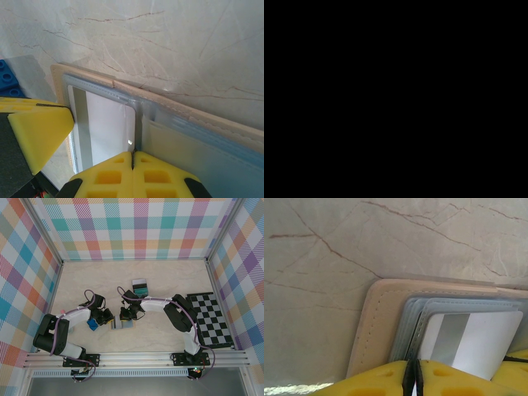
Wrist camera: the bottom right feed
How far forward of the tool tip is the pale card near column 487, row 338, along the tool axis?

approximately 1.7 centimeters

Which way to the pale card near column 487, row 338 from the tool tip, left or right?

right

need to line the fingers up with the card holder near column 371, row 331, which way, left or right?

left

